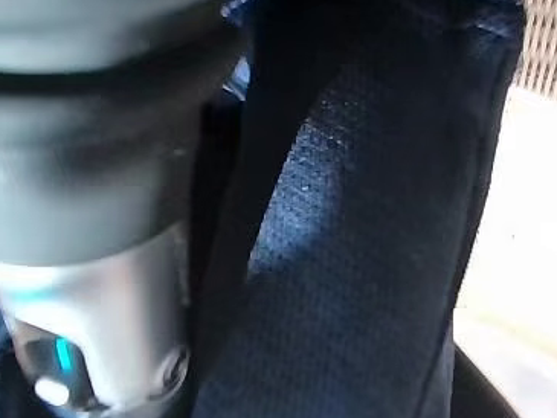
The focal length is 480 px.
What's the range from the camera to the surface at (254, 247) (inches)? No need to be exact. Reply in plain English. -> The scene depth at the surface at (254, 247) is 3 inches.
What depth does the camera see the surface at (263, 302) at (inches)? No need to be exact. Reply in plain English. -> The scene depth at the surface at (263, 302) is 3 inches.
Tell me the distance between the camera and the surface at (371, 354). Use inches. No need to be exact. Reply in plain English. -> Seen from the camera, the surface at (371, 354) lies at a depth of 3 inches.
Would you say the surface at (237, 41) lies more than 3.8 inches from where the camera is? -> no
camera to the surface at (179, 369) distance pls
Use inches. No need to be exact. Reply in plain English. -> Along the camera's viewing axis, the surface at (179, 369) is 3 inches out.
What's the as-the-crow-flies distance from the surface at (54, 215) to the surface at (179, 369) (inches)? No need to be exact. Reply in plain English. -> The 3D distance between the surface at (54, 215) and the surface at (179, 369) comes to 1 inch.
